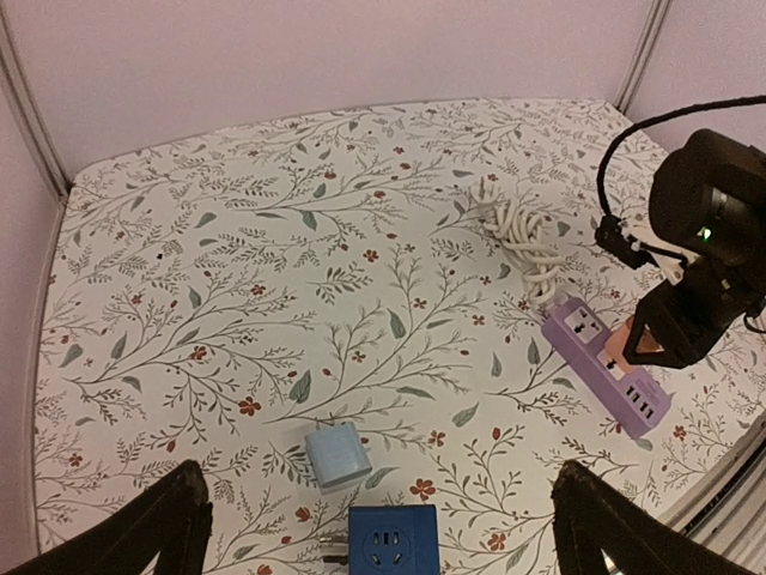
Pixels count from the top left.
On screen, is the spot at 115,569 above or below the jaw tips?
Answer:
below
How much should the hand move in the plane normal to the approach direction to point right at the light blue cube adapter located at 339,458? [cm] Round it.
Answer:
left: 3 centimeters, down: 16 centimeters
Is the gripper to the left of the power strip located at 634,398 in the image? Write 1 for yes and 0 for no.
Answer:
1
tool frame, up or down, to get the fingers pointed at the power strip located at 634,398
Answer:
down
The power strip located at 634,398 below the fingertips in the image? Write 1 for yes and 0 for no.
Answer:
0
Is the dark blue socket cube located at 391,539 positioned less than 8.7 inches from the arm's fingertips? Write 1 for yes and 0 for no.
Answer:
1
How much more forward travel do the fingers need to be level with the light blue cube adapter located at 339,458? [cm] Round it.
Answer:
approx. 14 centimeters
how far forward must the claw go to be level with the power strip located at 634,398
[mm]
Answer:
approx. 192 millimeters
